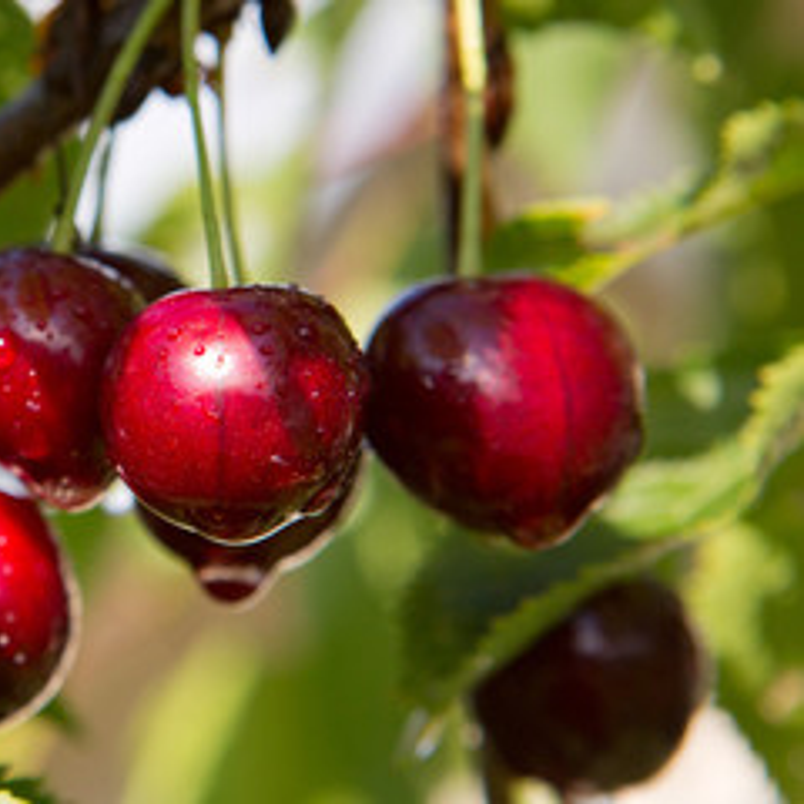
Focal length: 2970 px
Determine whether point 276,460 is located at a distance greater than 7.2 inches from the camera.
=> Yes.
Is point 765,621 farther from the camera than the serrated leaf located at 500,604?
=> Yes.
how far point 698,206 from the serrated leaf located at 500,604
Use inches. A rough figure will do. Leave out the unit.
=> 2
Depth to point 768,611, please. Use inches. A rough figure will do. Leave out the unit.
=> 14
